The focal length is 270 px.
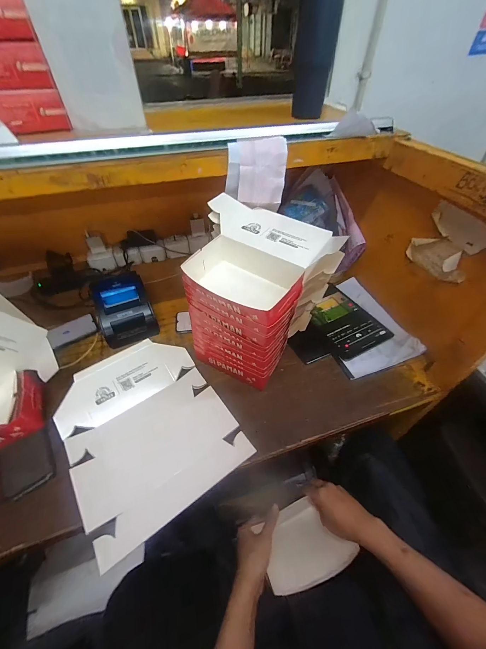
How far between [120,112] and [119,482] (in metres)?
0.714

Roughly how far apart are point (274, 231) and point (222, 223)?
100 mm

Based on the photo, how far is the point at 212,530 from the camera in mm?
962

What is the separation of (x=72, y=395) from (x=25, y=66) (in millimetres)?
626

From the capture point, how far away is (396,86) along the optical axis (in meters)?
1.216

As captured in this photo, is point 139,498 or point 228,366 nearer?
point 139,498

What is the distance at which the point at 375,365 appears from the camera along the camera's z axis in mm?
622

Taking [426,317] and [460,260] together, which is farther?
[426,317]

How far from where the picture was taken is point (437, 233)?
53.6cm

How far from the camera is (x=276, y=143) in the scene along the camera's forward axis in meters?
0.490

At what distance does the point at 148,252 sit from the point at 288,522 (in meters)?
0.857

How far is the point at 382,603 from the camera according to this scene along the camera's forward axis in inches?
16.78

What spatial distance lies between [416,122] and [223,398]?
5.257ft

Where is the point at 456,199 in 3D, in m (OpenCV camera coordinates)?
(0.379, -0.221, 0.473)

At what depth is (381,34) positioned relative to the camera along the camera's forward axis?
1089mm

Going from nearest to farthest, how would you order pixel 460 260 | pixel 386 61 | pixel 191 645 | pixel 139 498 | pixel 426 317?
1. pixel 139 498
2. pixel 460 260
3. pixel 426 317
4. pixel 191 645
5. pixel 386 61

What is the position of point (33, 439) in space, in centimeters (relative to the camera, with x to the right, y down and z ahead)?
(-48.1, 26.5, 61.4)

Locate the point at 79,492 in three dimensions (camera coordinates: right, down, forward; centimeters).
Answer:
(-26.9, 27.7, 43.9)

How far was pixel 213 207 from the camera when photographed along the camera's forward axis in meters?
0.494

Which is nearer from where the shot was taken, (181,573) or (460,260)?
(460,260)

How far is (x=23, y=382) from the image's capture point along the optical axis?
51.2 centimetres

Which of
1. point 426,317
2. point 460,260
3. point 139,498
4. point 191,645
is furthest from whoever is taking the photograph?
point 191,645

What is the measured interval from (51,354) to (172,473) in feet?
1.065
